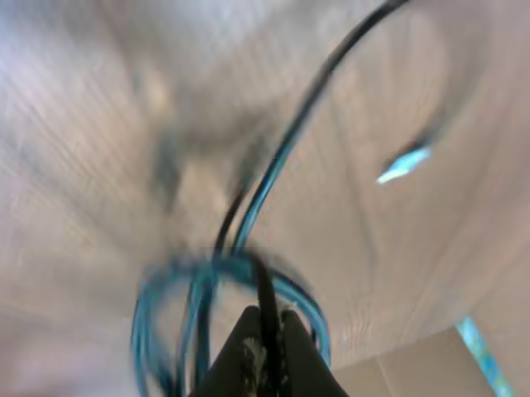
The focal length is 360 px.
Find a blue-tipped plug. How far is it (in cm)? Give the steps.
Position in the image: (415, 153)
Edge pixels: (378, 183), (428, 143)
Size in pixels = √((428 − 378)² + (183 − 143)²) = 64 px
True size ≈ 4.5 cm
Depth = focal length × true size / size in pixels = 360 × 4.5 / 64 = 25.3 cm
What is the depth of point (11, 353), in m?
0.331
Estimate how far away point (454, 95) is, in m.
0.222
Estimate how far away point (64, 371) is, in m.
0.399
